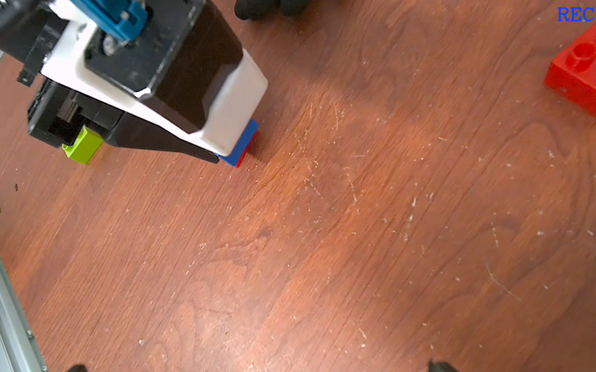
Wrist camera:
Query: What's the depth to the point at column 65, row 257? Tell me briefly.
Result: Depth: 0.299m.
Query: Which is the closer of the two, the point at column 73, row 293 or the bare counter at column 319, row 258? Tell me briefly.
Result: Closer: the bare counter at column 319, row 258
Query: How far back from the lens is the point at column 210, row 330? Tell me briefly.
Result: Roughly 0.223m.
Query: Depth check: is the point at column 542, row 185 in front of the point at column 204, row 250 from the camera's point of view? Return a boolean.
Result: true
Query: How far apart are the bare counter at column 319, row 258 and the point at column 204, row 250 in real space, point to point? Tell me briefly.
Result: The distance is about 0.088m.
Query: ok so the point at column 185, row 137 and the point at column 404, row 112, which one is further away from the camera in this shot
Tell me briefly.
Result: The point at column 404, row 112 is further away.
